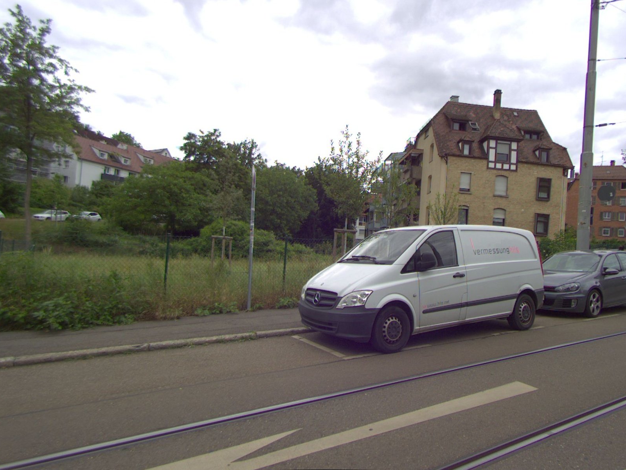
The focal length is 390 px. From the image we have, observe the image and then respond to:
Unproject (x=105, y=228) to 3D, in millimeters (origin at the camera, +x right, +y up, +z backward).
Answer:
(-18177, 530, -34680)

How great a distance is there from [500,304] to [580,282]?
9.95 ft

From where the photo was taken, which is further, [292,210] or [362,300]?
[292,210]

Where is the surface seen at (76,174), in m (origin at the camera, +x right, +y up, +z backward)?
(-42.55, 10.40, -71.59)

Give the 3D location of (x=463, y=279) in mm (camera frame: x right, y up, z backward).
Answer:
(2454, -689, -6160)

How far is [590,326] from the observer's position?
22.6 feet

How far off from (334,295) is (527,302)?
404 centimetres

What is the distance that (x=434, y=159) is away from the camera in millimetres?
35755

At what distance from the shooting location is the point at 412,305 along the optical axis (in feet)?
18.5

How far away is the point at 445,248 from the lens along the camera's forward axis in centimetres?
773

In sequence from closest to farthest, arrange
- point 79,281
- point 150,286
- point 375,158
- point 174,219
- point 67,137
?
1. point 79,281
2. point 150,286
3. point 375,158
4. point 67,137
5. point 174,219

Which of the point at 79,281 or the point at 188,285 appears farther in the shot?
the point at 188,285

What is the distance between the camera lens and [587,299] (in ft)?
27.1

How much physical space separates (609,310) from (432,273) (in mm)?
5992

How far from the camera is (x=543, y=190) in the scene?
35.0 metres

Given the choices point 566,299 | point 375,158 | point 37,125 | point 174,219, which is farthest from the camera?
point 174,219

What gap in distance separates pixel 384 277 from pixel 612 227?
91.6m

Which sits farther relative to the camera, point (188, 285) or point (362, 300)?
point (188, 285)

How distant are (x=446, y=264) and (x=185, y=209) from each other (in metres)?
38.7

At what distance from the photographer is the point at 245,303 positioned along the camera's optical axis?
8.28 meters

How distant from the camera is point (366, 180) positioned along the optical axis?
12.1 meters

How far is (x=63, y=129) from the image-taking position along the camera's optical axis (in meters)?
28.8

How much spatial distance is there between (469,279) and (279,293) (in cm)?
428
